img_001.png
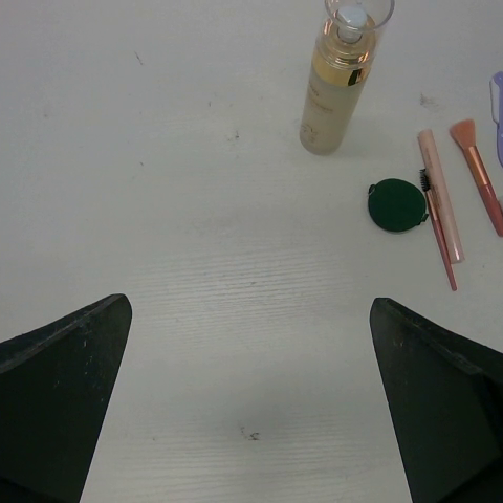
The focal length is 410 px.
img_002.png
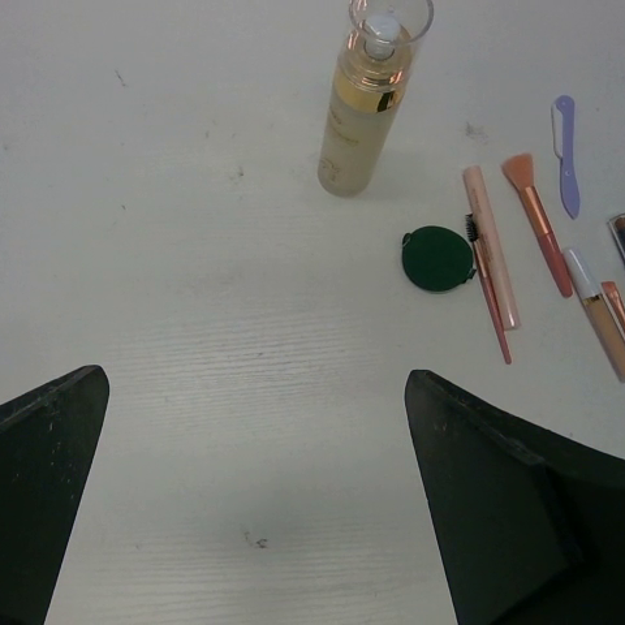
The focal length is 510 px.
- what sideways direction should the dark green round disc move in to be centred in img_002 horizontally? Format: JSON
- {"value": "left"}
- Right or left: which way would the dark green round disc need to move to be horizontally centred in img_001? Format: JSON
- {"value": "left"}
